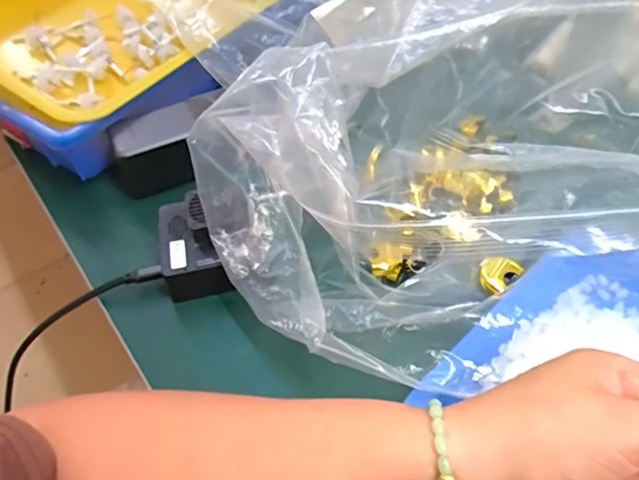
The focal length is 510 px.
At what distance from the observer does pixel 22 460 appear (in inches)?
8.88

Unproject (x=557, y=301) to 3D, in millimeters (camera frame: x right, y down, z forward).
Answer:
(156, 40, 353)

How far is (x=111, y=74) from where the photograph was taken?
480mm

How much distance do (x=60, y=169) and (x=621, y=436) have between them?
0.465m

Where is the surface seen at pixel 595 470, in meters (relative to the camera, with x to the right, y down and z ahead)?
(0.102, 0.086, 0.203)

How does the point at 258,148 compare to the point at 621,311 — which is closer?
the point at 258,148

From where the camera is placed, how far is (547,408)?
217 millimetres

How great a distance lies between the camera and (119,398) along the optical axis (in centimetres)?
25.8

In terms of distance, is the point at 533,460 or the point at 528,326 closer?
the point at 533,460

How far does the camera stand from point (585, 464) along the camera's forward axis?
20.2 centimetres

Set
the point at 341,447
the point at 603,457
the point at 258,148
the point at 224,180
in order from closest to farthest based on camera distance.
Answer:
the point at 603,457, the point at 341,447, the point at 258,148, the point at 224,180

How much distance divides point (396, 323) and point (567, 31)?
1.024 feet

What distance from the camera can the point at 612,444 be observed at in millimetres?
203

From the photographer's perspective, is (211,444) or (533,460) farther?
(211,444)

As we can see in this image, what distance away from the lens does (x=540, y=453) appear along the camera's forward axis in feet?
0.679

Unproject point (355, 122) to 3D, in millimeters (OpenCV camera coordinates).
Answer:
(31, -105, 458)

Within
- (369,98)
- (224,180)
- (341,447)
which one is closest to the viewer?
(341,447)

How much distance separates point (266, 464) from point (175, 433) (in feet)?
0.154

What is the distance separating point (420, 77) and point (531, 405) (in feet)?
1.110

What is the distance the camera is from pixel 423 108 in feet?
1.595

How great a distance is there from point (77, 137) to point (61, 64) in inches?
4.70

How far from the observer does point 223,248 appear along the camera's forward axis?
1.113ft

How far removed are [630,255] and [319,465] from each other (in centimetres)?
27.0
